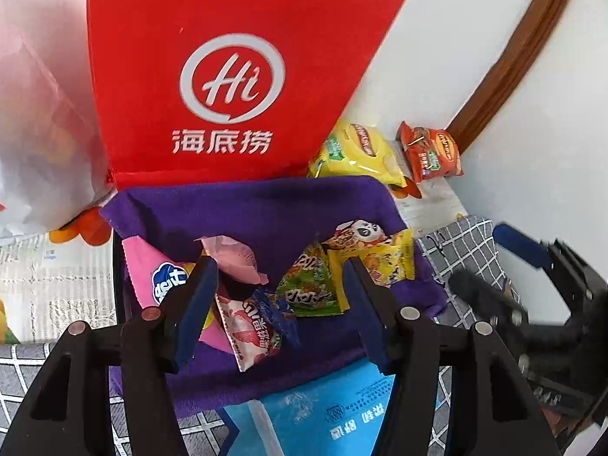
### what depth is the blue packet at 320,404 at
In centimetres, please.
~14.5 centimetres

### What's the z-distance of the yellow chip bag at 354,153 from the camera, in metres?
~0.373 metres

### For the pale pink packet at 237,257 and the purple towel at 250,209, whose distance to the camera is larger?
The purple towel

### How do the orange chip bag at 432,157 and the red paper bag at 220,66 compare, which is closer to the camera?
The red paper bag

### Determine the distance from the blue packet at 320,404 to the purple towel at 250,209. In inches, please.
~8.4 inches

